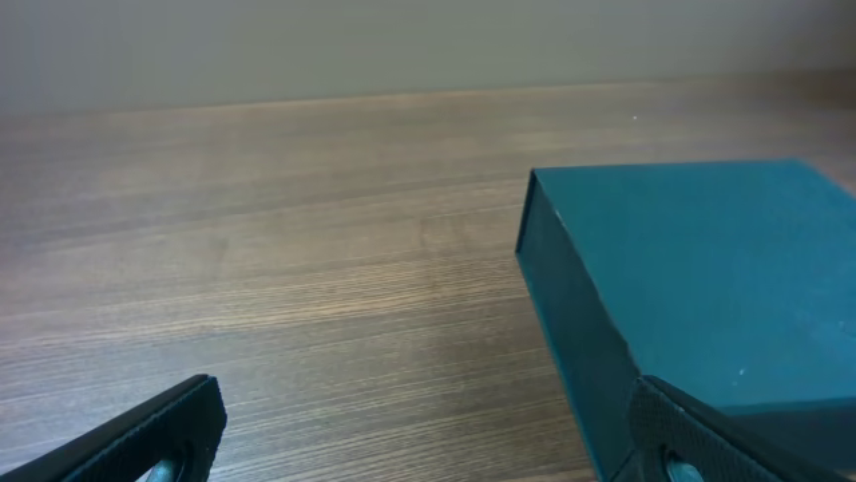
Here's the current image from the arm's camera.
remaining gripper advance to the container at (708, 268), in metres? 0.128 m
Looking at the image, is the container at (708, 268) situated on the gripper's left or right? right
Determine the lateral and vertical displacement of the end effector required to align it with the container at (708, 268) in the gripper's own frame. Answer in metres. 0.148 m to the right and 0.040 m down
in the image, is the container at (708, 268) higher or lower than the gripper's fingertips higher
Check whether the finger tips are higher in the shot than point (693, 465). yes
